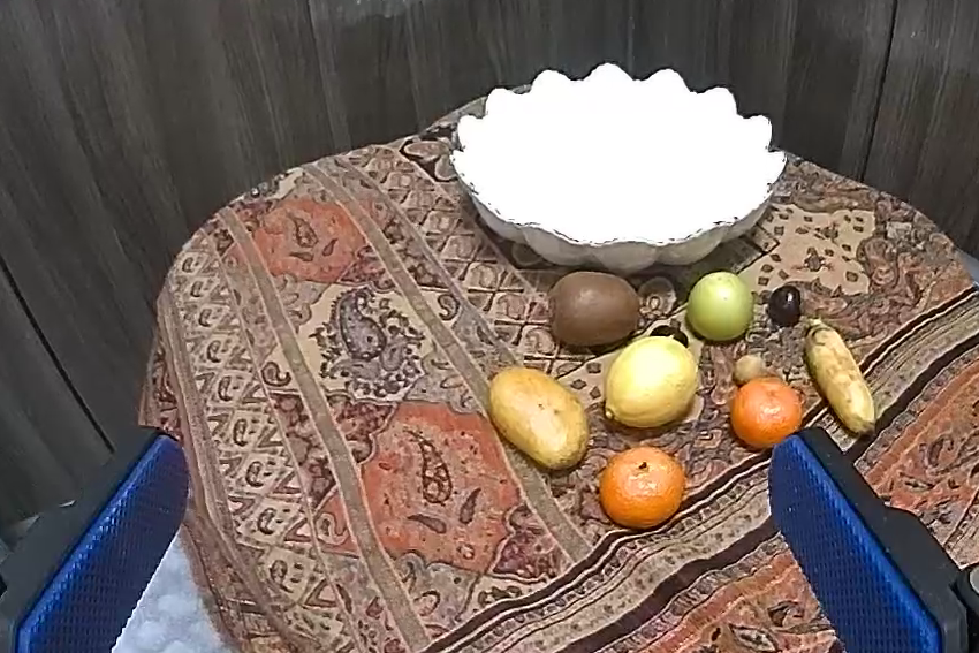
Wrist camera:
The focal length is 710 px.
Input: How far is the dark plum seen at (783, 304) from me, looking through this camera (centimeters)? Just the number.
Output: 48.7
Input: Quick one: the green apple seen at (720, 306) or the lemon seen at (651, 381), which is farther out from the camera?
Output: green apple
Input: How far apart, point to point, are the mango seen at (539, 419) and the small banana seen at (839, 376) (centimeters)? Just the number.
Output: 20.2
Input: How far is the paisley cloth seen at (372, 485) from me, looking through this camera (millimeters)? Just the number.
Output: 408
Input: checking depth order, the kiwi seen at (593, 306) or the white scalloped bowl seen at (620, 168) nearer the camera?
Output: kiwi
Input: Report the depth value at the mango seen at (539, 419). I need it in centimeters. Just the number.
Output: 40.9
